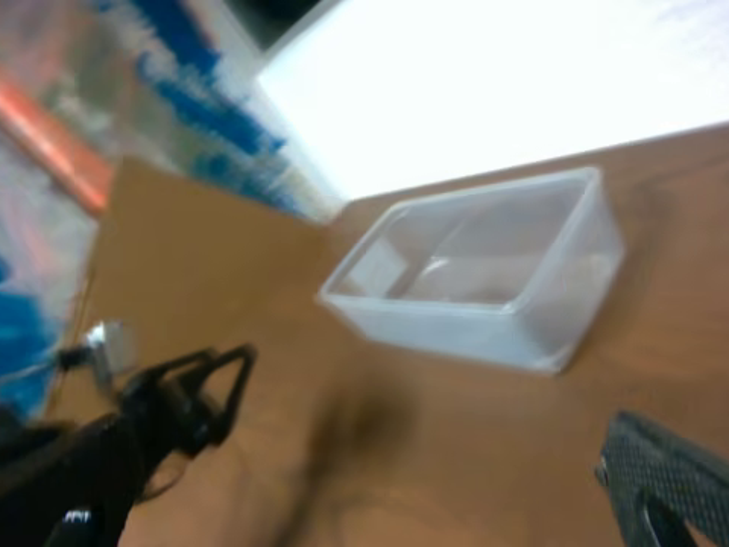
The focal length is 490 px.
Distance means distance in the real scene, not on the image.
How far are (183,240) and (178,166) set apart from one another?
0.462ft

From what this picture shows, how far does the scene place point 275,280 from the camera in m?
1.033

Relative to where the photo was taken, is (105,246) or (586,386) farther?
(105,246)

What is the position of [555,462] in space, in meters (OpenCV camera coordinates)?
(0.145, 0.144, 0.376)

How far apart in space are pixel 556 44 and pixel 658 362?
0.390m

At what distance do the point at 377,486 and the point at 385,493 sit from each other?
13 millimetres

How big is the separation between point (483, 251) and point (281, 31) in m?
0.593

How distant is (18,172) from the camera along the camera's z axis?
2.592ft

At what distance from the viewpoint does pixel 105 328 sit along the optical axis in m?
0.391

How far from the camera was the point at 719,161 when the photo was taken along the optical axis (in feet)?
1.656

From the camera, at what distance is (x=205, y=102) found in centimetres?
94.6

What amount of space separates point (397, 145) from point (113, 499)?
862mm

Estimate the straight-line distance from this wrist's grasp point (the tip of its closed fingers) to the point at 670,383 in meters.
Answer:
0.358

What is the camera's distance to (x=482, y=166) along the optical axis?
81.4 cm

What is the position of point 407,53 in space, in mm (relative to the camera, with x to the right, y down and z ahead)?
(64, -323, 721)

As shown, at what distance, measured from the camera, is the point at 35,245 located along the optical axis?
80.8cm

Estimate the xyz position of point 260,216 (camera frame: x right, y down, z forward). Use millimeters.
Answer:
(-212, -116, 1005)

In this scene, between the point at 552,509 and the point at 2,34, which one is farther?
the point at 2,34

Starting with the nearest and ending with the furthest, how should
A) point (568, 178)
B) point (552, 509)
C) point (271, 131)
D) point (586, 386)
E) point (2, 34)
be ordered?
point (552, 509)
point (586, 386)
point (568, 178)
point (2, 34)
point (271, 131)

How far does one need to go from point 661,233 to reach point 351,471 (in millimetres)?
390

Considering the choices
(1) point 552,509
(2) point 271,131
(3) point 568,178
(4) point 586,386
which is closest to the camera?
(1) point 552,509

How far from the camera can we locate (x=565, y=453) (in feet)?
1.236

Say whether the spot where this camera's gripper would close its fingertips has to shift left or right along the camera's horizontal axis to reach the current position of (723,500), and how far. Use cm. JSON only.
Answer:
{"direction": "right", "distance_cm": 4.8}

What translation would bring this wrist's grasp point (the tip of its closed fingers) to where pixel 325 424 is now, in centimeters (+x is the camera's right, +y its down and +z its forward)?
(-4.6, 14.7, 49.8)

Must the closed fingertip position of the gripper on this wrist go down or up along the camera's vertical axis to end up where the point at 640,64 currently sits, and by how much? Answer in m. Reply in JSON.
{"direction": "up", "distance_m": 0.264}

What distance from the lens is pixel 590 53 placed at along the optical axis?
562 millimetres
